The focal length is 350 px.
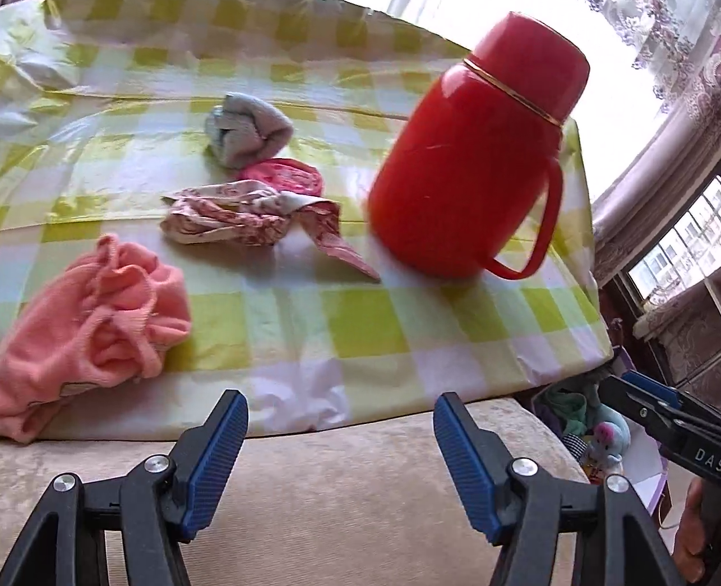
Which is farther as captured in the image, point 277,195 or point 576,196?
point 576,196

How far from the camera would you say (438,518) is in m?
0.126

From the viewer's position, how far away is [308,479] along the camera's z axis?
13.3 cm

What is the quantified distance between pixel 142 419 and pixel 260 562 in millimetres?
106

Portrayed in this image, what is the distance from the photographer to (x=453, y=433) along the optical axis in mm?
94

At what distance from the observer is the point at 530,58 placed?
0.573 feet

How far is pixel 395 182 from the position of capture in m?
0.272

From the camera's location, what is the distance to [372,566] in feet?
0.337

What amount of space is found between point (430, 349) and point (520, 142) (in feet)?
0.543

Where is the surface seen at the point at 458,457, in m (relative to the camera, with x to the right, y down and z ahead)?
(0.029, 0.046, 0.087)

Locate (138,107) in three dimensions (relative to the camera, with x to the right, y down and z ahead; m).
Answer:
(-0.276, -0.241, 0.324)

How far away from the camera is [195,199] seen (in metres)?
0.234

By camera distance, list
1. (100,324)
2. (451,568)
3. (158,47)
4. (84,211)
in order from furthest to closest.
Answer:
1. (158,47)
2. (84,211)
3. (100,324)
4. (451,568)

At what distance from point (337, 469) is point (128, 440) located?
0.378ft

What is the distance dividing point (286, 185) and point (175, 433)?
20.5 cm

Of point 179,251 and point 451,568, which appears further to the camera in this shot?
point 179,251

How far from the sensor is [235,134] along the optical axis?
273 mm

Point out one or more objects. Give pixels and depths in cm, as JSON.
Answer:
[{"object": "table", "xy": [289, 323], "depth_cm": 22.4}, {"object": "pink cloth", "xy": [87, 340], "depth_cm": 12.8}]
